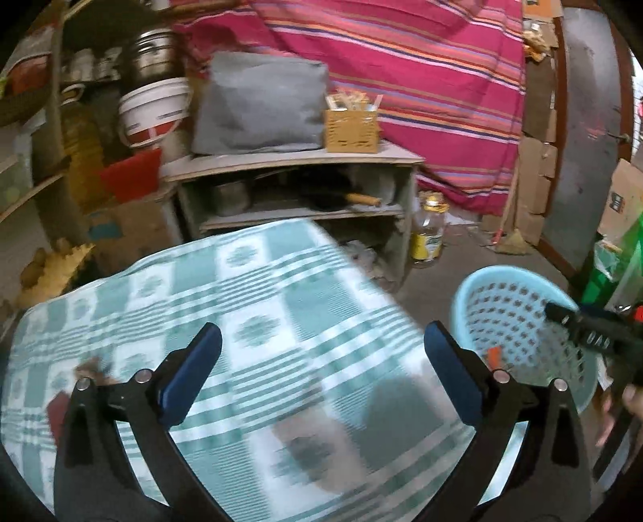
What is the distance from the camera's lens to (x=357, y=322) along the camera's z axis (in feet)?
0.857

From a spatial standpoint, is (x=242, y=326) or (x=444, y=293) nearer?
(x=242, y=326)

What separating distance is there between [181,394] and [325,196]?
29.13 inches

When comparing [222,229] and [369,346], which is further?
[222,229]

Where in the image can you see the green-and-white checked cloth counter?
(281, 304)

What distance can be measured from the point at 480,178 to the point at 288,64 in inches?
45.11

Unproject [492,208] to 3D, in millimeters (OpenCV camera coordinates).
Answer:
(1074, -298, 1271)

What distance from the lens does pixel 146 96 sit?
0.555 m

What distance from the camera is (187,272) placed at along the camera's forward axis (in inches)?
13.40

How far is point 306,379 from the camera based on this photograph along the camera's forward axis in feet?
0.687

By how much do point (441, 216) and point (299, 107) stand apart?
766 millimetres

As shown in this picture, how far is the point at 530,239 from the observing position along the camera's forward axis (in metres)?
1.216

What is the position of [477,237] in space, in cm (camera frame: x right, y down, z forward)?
(97.4, -11.1, 133.3)

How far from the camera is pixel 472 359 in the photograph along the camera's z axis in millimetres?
74

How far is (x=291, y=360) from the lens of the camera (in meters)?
0.227

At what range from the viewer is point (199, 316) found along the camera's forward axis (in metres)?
0.274

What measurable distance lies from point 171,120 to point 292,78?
458mm

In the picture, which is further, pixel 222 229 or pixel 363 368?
pixel 222 229
